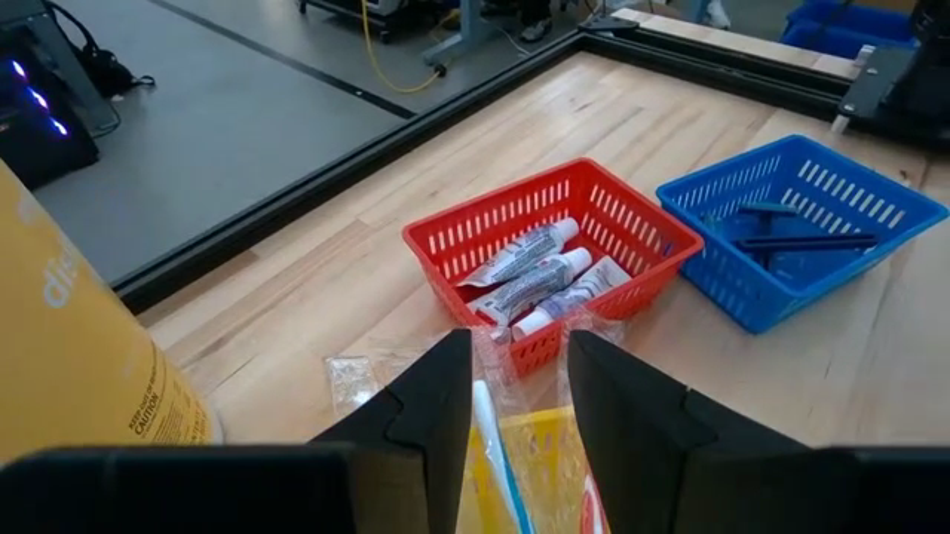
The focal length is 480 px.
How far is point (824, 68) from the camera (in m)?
0.556
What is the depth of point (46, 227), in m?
0.152
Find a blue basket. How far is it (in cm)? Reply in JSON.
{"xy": [793, 223], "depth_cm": 36.9}
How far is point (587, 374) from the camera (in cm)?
9.0
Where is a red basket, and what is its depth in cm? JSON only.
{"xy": [552, 254], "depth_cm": 32.7}
